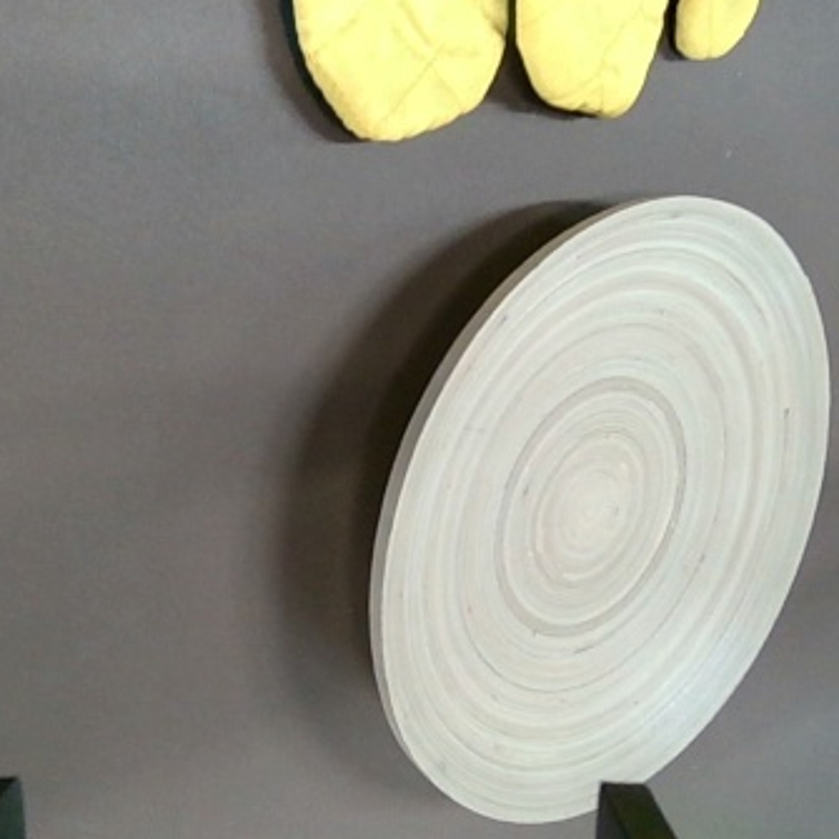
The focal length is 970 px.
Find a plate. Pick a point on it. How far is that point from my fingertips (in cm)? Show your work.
Where the fingertips would meet: pixel (310, 838), depth: about 16.4 cm
Plate: pixel (602, 512), depth: about 47.0 cm
Forward = object depth - fingertip depth = 47.0 - 16.4 = 30.6 cm
Right of the fingertips: about 12.2 cm
Down from the fingertips: about -4.3 cm
Straight-line distance = sqrt(forward^2 + right^2 + down^2) = sqrt(30.6^2 + 12.2^2 + (-4.3)^2) = 33.2 cm
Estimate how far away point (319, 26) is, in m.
0.317
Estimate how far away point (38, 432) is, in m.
0.319
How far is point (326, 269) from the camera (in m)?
0.365
